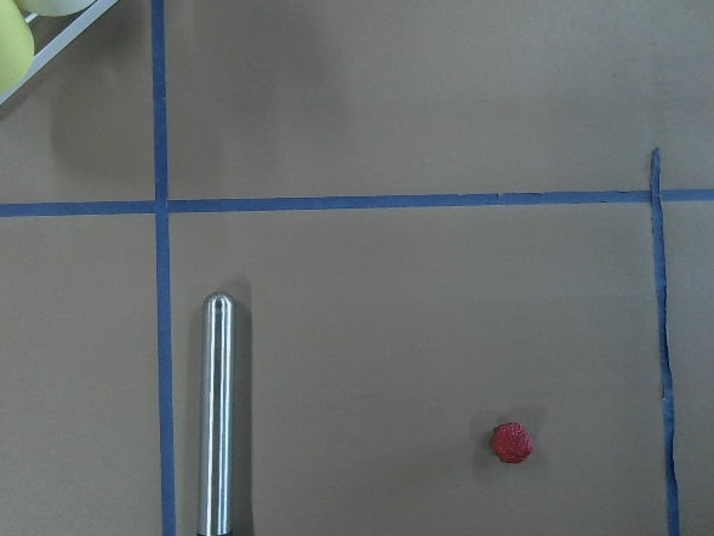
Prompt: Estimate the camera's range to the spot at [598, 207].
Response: 46.7 cm or so.

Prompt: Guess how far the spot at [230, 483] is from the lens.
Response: Maybe 41.0 cm.

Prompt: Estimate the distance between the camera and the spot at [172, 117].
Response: It's 43.3 cm away.

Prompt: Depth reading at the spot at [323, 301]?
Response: 43.8 cm, roughly.

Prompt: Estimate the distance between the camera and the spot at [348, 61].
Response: It's about 45.1 cm away.

